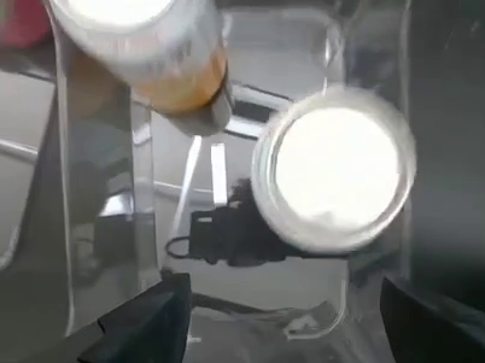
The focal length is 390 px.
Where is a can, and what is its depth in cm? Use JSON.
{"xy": [334, 156], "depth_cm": 14.8}
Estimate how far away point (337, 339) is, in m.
0.291
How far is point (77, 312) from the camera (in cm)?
28.8
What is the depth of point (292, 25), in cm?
27.2
